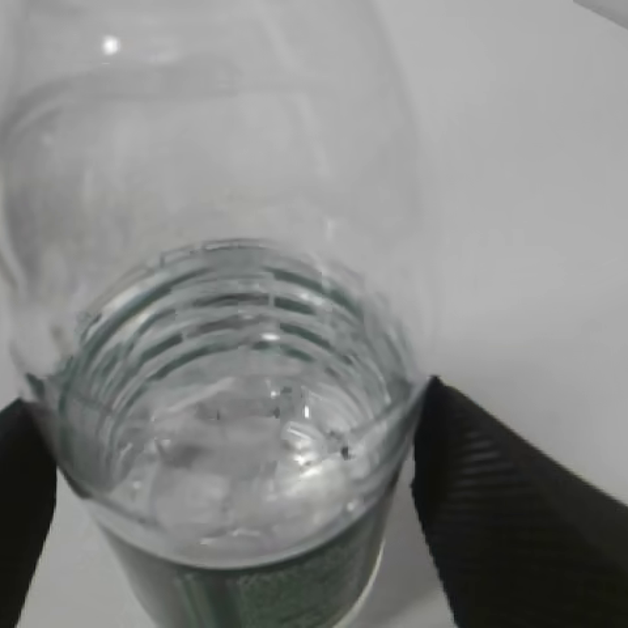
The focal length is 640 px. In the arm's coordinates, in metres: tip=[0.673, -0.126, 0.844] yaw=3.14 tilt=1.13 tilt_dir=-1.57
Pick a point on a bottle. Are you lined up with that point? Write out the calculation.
Bottle: at (207, 225)
Going straight down, the gripper lands at: (234, 545)
Offset right in the picture ≈ -0.009 m
Offset up in the picture ≈ 0.127 m
Picture right, in the arm's axes = (cos(yaw), sin(yaw)) = (cos(3.14), sin(3.14)) = (-1.000, 0.002)
Picture up, in the arm's axes = (-sin(yaw), cos(yaw)) = (-0.002, -1.000)
Move = offset right · picture right + offset up · picture up = -0.009 · (-1.000, 0.002) + 0.127 · (-0.002, -1.000) = (0.009, -0.127) m
New position = tip + move = (0.673, -0.126) + (0.009, -0.127) = (0.682, -0.253) m
Length of the move = √(0.009² + (-0.127)²) = 0.127 m
Lined up (within 0.02 m)? 0.127 ≥ 0.02, so no
